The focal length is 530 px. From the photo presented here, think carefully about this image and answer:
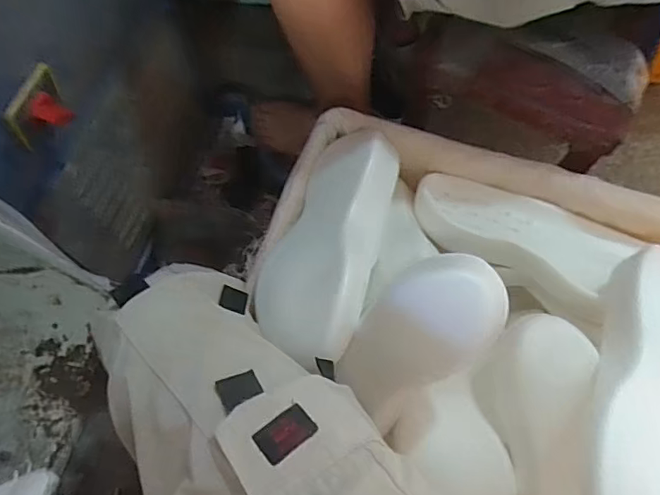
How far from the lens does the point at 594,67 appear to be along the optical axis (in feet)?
2.14

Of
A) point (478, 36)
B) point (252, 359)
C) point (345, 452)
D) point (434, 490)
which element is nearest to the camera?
point (345, 452)

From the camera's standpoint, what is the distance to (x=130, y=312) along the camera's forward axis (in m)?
0.46

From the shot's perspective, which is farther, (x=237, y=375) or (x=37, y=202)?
(x=37, y=202)

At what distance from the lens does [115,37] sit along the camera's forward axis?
72.0 cm

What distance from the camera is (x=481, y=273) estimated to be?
44.8cm

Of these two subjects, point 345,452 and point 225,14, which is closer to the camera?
point 345,452

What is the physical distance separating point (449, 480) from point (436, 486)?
1.6cm

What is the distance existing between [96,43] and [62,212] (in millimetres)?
228

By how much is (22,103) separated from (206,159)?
1.842 feet

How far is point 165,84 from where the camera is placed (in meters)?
0.91

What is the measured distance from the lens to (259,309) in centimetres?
56.3

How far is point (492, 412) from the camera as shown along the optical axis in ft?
1.97

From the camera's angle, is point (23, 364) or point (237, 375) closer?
point (237, 375)

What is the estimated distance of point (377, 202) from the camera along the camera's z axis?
614 millimetres

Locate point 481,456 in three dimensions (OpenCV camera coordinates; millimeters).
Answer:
(159, 219, 561)

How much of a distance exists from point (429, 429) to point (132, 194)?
62.8 cm

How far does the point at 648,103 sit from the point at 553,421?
977 millimetres

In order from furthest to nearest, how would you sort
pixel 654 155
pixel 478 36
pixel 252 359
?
pixel 654 155 → pixel 478 36 → pixel 252 359

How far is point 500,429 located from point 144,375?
0.39m

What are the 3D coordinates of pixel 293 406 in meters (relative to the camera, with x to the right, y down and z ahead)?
(-0.027, 0.120, 0.403)

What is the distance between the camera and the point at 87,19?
0.62 meters

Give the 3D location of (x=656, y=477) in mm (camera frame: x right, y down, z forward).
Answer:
(269, 190, 441)
